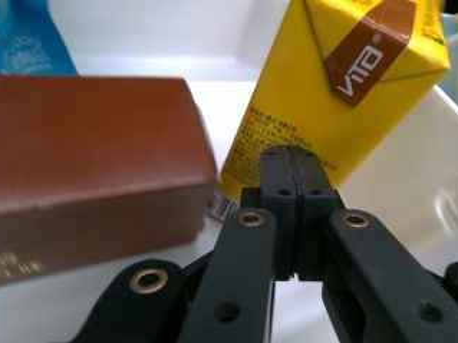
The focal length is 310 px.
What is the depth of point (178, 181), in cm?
9.6
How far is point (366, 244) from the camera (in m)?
0.063
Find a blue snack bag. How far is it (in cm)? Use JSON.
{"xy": [5, 36], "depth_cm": 11.7}
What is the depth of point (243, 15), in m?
0.207
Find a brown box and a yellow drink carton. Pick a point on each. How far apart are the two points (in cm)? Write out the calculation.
Brown box: pixel (75, 165), depth: about 8.7 cm
Yellow drink carton: pixel (335, 92), depth: about 8.6 cm
Gap across the image: about 7.6 cm
Depth gap = 8.7 - 8.6 = 0.1 cm
Total distance = sqrt(gap across the image^2 + depth gap^2) = sqrt(7.6^2 + 0.1^2) = 7.6 cm
